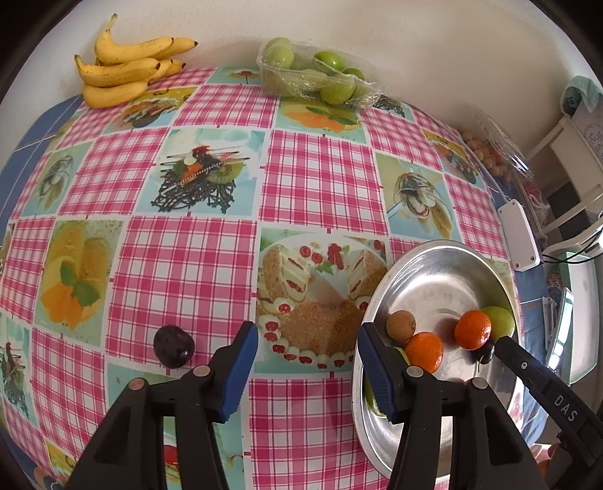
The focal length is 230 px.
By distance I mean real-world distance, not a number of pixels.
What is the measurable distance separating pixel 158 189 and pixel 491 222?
0.439 meters

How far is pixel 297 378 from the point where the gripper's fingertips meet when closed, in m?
0.052

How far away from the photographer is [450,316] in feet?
0.649

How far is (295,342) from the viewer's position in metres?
0.161

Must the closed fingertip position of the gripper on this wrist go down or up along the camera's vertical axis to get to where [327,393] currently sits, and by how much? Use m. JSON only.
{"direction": "down", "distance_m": 0.060}

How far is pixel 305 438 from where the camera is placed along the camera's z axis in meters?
0.136

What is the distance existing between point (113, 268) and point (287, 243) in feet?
0.503

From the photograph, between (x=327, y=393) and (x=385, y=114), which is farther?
(x=385, y=114)

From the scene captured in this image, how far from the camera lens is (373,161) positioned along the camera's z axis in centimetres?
24.3

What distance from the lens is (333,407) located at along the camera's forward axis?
14.9cm

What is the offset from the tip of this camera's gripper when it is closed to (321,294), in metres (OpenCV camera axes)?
(0.012, -0.013, 0.047)

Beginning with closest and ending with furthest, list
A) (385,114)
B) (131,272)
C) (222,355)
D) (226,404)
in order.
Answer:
(226,404)
(222,355)
(131,272)
(385,114)

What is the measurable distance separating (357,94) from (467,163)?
0.240m

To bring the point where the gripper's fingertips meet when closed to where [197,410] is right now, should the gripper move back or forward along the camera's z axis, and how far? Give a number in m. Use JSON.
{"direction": "back", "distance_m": 0.075}

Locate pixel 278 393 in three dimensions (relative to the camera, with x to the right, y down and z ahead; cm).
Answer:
(-1.9, 9.1, 14.6)

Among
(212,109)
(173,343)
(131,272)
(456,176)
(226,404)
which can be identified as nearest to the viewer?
(226,404)

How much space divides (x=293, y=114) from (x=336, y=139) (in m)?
0.066

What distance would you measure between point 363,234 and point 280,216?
0.251 ft

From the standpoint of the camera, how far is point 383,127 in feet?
0.920

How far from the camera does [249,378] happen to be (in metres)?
0.146

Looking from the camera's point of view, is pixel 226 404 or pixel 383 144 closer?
pixel 226 404

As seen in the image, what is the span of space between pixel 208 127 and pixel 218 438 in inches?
11.67

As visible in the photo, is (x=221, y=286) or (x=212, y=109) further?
(x=212, y=109)

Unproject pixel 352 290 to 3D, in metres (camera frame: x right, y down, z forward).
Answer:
(0.038, 0.020, 0.184)

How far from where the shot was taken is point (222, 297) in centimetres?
16.1

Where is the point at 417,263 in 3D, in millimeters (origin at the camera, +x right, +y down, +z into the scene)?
(93, -2, 178)

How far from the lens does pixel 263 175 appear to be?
0.668 feet
